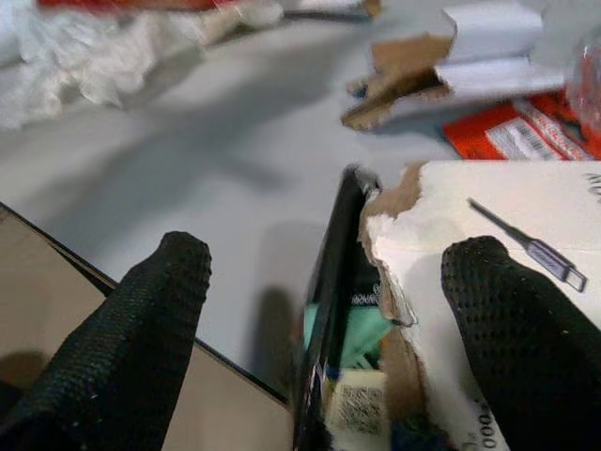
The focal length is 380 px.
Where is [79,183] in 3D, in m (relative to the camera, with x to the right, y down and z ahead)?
(-0.121, -0.021, 0.210)

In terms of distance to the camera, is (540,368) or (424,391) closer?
(540,368)

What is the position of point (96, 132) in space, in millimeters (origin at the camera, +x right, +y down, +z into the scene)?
(-128, -56, 240)

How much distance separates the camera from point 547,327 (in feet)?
0.215

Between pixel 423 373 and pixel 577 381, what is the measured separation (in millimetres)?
43

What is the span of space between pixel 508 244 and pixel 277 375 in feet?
0.292

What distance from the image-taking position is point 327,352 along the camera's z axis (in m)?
0.114

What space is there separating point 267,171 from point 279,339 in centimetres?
9.0

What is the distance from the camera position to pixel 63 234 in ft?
0.613

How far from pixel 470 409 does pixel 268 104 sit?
19.5cm

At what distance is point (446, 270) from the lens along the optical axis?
10.0 centimetres

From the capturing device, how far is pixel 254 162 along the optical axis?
20.6cm

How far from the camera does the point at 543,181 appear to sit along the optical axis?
0.135 meters

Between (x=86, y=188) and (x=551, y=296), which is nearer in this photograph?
(x=551, y=296)

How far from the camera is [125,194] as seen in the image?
0.202 meters

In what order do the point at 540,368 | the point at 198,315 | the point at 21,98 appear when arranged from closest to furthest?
the point at 540,368 < the point at 198,315 < the point at 21,98

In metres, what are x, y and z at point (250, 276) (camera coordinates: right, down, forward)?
(-0.021, 0.024, 0.164)

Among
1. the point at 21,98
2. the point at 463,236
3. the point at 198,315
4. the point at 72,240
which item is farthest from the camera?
the point at 21,98

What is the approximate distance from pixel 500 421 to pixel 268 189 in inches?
5.53

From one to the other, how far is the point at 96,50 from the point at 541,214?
297 millimetres

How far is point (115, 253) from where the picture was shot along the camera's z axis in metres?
0.177

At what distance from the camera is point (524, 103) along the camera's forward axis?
0.201 meters
